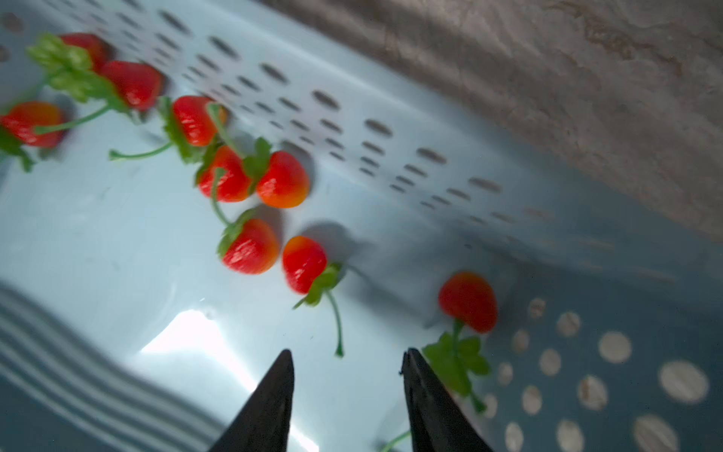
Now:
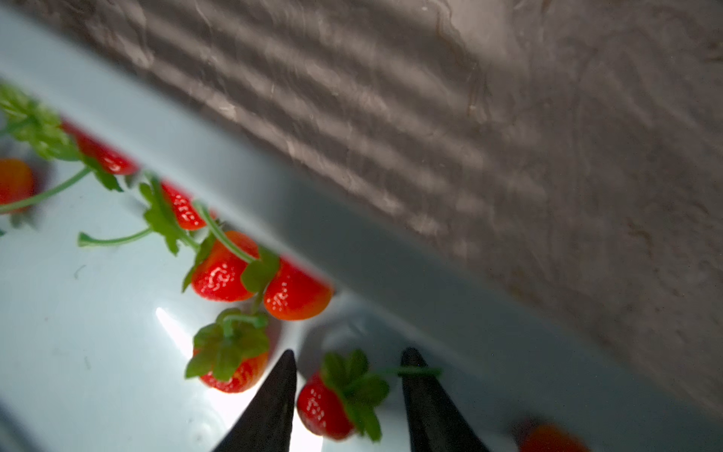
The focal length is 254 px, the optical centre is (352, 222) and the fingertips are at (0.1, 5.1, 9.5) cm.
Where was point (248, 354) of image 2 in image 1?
[251, 233]
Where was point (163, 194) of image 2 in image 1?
[176, 115]
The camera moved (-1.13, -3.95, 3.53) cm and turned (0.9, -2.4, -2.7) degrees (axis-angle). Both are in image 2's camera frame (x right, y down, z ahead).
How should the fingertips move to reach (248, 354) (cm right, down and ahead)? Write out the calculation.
In image 1: (251, 233)
Lens distortion: small
Without the rotation = (251, 233) rotated by (-0.9, 2.4, 2.7) degrees = (263, 232)
Parallax in y = 232 − 354 = -122 px
Pixels from centre = 232 − 222 = 10 px
Depth = (focal length × move down − pixels from centre × move ahead) ÷ parallax = (254 × (-3.95) − 10 × 3.53) ÷ (-122) = (-1003.3 − 35.3) ÷ (-122) = -1038.6 ÷ (-122) = 8.5 cm
Right of the camera ≈ -3.5 cm
Down from the camera ≈ 4.1 cm
Offset = (right, down, depth) − fingertips = (-3.5, 4.1, 8.5) − (0.1, 5.1, 9.5) = (-3.6, -1.0, -1.0) cm
Would the fingertips close on that exact spot? maybe
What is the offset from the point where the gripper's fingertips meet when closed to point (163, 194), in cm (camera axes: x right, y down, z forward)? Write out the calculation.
In image 1: (176, 115)
Lens distortion: small, but non-square pixels can throw off triangulation
Depth by eye ≈ 8.8 cm
Right of the camera = (x − centre x) × depth ÷ focal length = (163 − 352) × 8.8 ÷ 254 = -6.5 cm
Down from the camera = (y − centre y) × depth ÷ focal length = (194 − 222) × 8.8 ÷ 254 = -1.0 cm
Offset = (right, down, depth) − fingertips = (-6.5, -1.0, 8.8) − (0.1, 5.1, 9.5) = (-6.6, -6.1, -0.7) cm
Would the fingertips close on that exact spot? no
